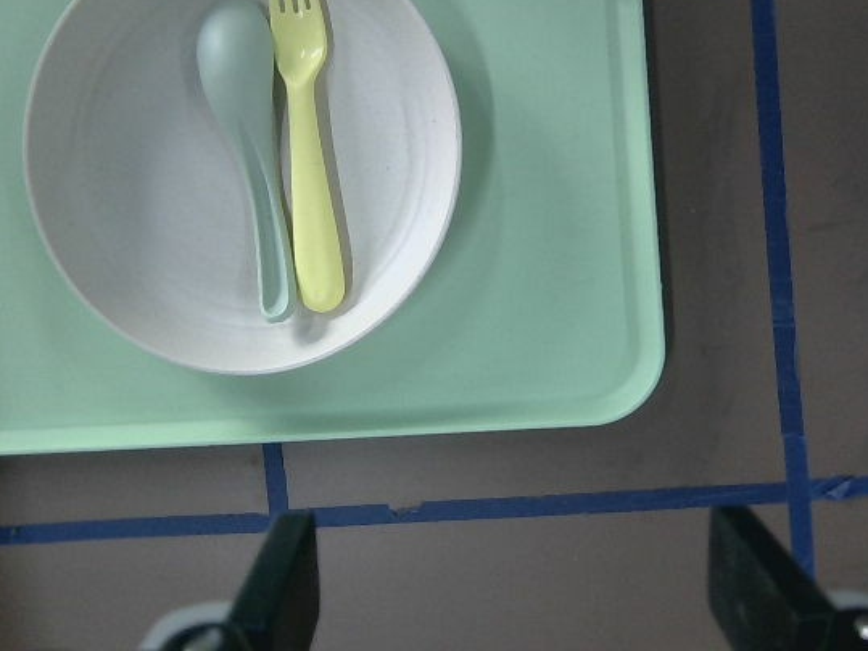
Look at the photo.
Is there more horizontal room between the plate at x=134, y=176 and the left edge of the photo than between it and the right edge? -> no
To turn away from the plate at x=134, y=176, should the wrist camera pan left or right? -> right
